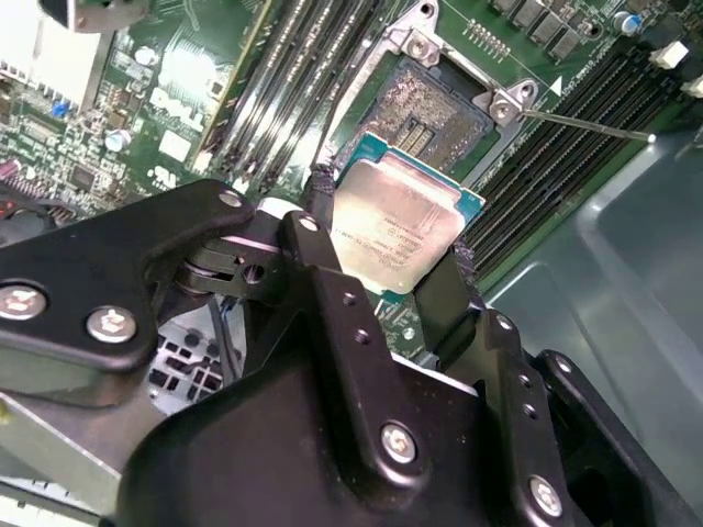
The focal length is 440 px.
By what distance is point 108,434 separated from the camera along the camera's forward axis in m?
0.058

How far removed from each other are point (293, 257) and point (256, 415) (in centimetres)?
4.3

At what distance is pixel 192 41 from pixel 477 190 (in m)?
0.148

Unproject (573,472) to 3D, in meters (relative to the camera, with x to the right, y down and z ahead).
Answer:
(0.049, 0.046, 0.094)

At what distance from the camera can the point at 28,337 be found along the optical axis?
2.11 inches

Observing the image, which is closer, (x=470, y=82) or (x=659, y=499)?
(x=659, y=499)

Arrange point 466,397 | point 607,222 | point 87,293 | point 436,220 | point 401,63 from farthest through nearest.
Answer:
point 607,222
point 401,63
point 436,220
point 466,397
point 87,293

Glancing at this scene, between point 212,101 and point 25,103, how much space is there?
3.64 inches

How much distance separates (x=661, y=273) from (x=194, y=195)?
0.556 feet

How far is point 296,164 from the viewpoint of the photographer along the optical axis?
215 millimetres

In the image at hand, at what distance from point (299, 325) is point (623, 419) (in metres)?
0.128

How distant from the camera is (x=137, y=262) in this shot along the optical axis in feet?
0.240

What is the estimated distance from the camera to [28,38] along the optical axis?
0.184 meters

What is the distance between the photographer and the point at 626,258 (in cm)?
18.4

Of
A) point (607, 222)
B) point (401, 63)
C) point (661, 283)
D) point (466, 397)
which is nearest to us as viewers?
point (466, 397)

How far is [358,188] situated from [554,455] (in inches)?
3.50

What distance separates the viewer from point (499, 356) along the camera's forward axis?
0.099 meters

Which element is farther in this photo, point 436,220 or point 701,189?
point 701,189

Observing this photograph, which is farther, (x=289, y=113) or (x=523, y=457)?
(x=289, y=113)

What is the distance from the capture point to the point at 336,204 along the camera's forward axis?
0.457 ft

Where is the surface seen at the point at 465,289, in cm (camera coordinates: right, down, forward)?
(3.5, 0.8, 13.2)

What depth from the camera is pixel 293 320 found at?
89mm

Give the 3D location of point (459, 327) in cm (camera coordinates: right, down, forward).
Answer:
(3.2, 1.9, 12.6)
